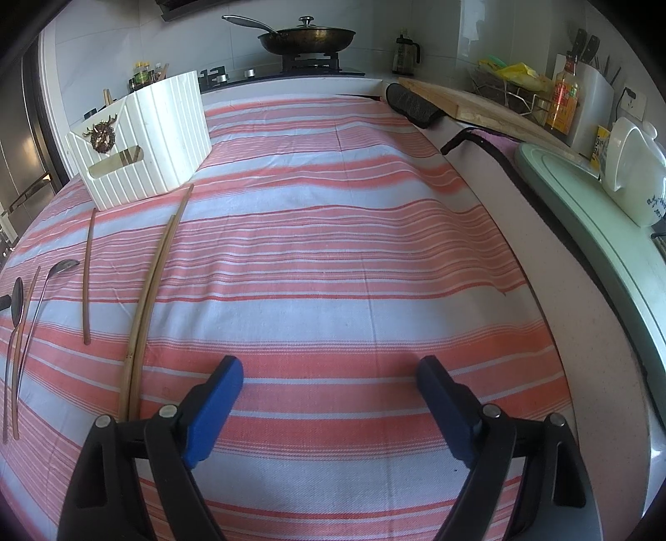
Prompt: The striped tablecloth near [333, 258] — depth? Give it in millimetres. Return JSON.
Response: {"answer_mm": 158}

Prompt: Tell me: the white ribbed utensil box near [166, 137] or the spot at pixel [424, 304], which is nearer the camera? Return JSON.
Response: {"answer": "spot at pixel [424, 304]"}

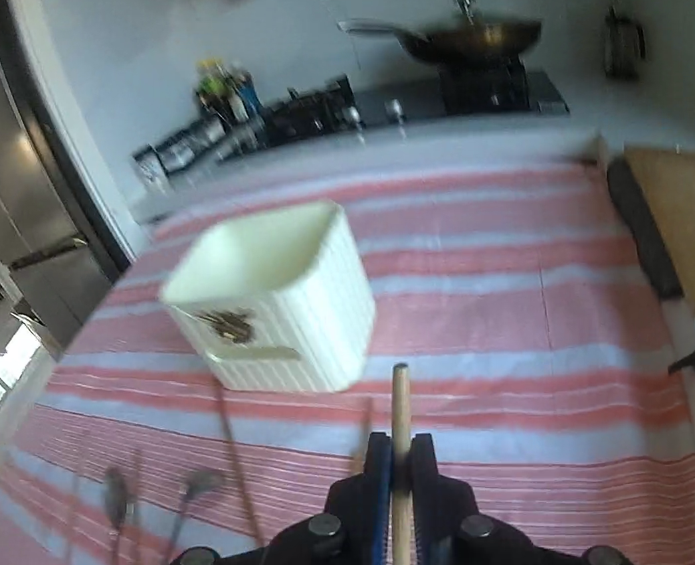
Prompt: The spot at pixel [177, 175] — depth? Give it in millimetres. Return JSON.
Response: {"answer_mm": 982}

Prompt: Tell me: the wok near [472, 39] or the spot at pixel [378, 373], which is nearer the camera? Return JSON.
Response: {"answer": "spot at pixel [378, 373]"}

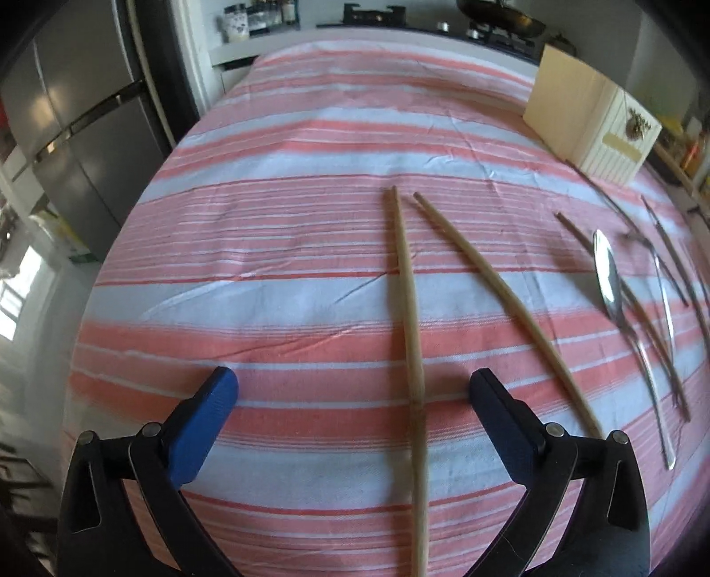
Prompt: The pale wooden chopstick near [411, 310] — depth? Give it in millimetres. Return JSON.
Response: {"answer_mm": 126}

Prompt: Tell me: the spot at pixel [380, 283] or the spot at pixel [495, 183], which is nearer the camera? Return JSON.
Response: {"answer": "spot at pixel [380, 283]"}

